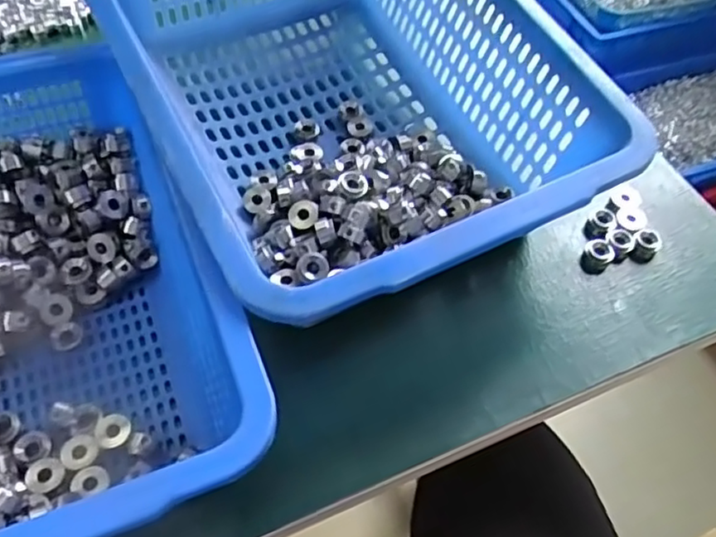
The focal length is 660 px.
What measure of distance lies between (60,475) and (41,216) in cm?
16.5

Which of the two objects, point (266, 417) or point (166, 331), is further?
point (166, 331)

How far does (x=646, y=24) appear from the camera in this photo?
58.40 inches

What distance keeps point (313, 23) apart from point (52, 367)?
36.0 cm

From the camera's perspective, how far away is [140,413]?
388 mm

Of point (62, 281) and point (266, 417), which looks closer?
point (266, 417)

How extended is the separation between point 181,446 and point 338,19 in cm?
39.7

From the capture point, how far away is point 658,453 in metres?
1.443

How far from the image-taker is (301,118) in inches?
21.13

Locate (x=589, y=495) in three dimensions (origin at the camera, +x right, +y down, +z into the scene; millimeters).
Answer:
(196, 192, 558)

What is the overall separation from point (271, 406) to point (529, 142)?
0.927 ft

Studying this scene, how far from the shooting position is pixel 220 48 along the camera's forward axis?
54.9 centimetres

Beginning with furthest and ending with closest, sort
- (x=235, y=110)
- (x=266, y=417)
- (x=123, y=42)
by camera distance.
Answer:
(x=235, y=110), (x=123, y=42), (x=266, y=417)

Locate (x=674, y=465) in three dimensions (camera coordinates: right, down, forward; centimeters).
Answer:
(67.7, 42.1, 141.4)

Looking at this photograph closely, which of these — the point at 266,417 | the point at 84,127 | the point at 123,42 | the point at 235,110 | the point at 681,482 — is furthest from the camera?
the point at 681,482

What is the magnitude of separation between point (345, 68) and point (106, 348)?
0.996 ft

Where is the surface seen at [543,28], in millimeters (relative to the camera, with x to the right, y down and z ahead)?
(123, -160, 440)

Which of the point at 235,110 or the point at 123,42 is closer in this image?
the point at 123,42

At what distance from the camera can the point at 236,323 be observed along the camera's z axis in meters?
0.321

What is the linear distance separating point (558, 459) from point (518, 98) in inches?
12.07

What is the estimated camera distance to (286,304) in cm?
31.6

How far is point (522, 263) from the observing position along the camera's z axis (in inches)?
18.36

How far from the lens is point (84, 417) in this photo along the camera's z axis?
14.68 inches
